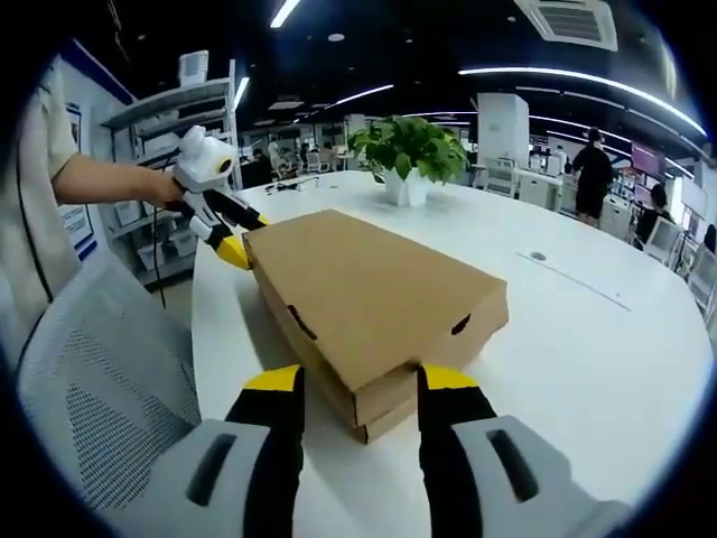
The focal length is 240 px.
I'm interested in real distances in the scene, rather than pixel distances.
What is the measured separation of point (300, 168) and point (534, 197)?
5082 millimetres

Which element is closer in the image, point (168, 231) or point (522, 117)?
point (168, 231)

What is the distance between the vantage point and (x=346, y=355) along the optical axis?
0.109 meters

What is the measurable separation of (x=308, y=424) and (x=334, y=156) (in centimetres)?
569.7

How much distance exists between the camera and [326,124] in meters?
5.794

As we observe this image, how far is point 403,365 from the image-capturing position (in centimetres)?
10.5

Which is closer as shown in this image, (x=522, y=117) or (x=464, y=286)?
(x=464, y=286)

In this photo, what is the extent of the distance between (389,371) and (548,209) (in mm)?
3266

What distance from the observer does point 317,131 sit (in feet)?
19.052

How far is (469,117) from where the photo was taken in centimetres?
455.0

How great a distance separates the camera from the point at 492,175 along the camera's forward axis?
2743mm

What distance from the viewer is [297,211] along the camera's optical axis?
75.6 centimetres

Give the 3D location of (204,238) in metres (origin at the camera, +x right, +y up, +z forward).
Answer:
(-0.178, 0.031, 0.230)

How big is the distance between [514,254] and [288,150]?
6.645 meters

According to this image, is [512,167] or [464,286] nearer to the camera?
[464,286]

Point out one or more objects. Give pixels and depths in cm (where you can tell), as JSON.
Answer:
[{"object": "potted plant", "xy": [409, 151], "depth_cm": 60.5}, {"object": "grey mesh chair", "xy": [95, 392]}]

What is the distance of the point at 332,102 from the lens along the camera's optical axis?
5.197m

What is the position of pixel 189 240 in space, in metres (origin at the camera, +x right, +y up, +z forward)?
(-1.709, 0.249, 1.939)
